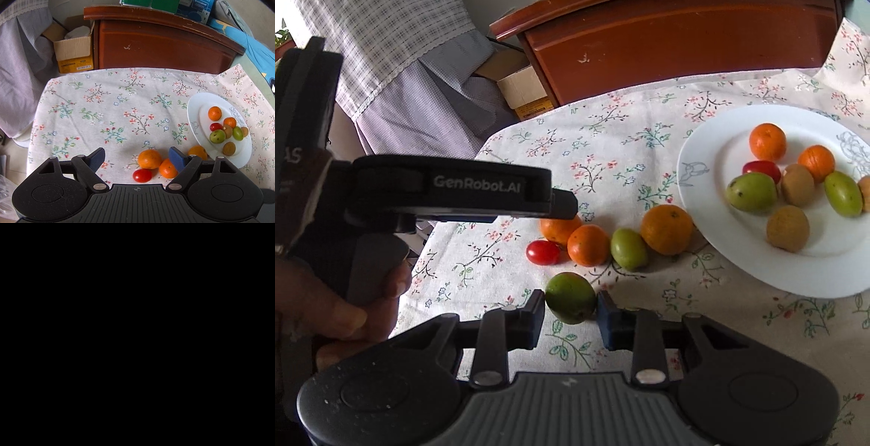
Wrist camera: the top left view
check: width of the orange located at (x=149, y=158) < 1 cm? nope
